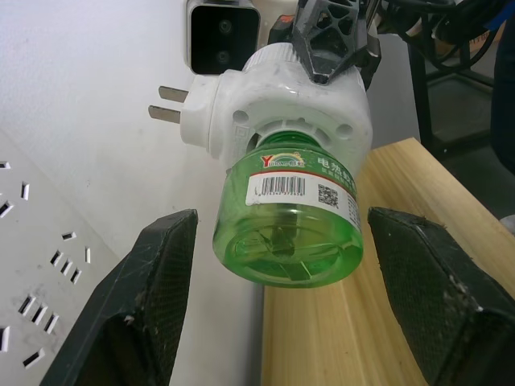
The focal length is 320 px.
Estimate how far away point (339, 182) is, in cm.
9.3
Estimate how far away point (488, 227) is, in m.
0.354
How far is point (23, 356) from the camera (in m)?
0.130
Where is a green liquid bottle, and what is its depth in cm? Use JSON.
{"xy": [288, 232], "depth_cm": 8.7}
